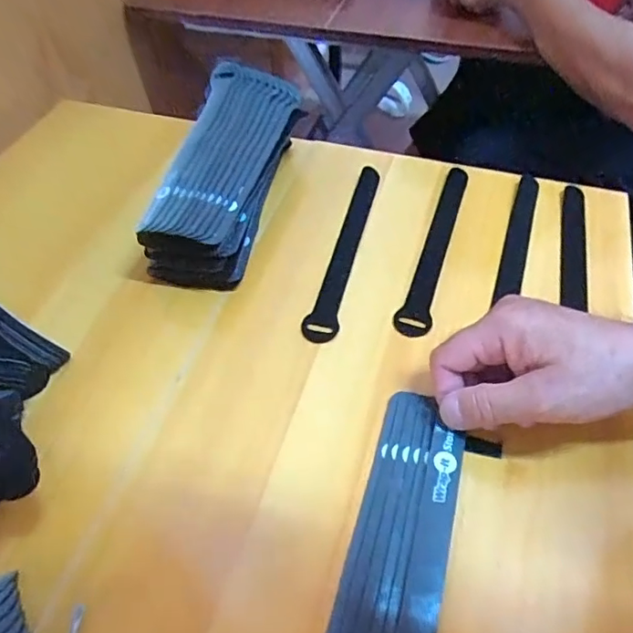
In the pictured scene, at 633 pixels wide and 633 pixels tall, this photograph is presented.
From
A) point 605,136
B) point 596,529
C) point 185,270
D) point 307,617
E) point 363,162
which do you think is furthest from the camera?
point 605,136

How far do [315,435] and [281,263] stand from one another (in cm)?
15.4

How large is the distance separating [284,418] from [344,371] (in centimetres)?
5.4

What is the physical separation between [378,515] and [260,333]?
153mm

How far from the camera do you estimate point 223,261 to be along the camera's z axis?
0.391 m

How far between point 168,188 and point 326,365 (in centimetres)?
18.2

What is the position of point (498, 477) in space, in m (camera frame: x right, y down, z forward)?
(0.110, 0.098, 0.323)

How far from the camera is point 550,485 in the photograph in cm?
31.9

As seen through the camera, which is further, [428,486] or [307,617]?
[428,486]

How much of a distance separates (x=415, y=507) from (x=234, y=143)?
30.1 cm

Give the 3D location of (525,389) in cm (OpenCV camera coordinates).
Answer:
(11.4, 3.9, 28.9)

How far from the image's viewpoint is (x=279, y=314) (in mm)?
402

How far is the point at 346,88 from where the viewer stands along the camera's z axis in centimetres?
87.7

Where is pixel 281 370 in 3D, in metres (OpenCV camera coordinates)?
(-0.024, 0.038, 0.368)

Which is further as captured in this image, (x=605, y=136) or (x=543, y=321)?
(x=605, y=136)

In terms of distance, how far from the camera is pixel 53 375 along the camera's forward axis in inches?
14.51

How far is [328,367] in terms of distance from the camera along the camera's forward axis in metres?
0.370

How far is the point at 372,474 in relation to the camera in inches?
12.52

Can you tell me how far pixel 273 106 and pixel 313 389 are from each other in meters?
0.258

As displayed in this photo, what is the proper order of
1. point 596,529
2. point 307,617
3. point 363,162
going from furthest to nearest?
point 363,162 → point 596,529 → point 307,617

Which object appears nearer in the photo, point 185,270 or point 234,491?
point 234,491

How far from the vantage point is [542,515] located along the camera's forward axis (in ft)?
1.029

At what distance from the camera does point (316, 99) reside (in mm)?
893
